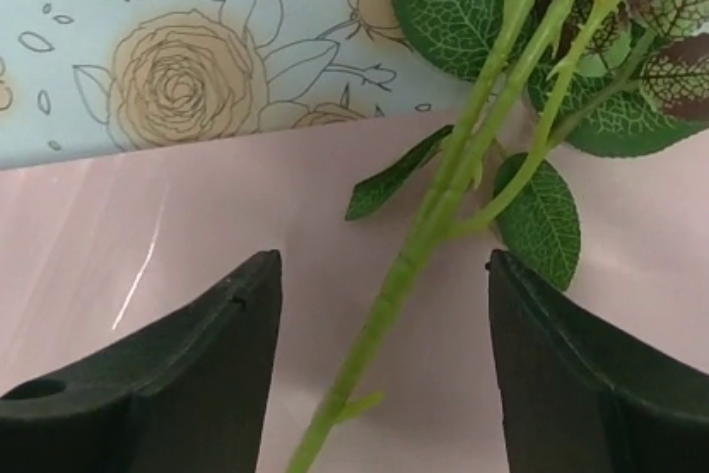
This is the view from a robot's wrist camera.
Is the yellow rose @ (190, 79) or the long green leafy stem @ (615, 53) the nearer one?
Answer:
The long green leafy stem is the nearer one.
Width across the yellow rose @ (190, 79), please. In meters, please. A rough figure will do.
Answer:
Just about 0.04 meters.
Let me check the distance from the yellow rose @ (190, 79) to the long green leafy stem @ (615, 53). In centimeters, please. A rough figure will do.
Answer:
Close to 10 centimeters.
